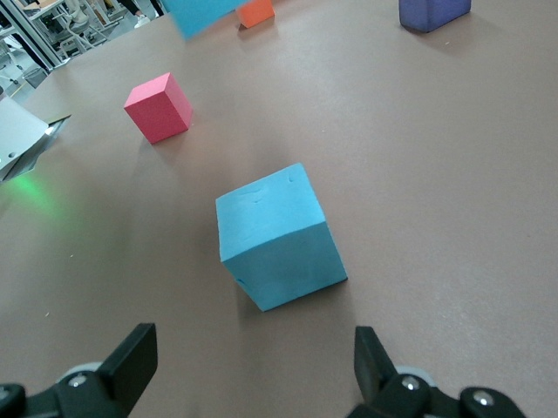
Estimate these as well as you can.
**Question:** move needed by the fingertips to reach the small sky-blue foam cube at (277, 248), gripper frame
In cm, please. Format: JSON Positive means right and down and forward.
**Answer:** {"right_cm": 0.9, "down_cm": -3.5, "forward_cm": 3.2}

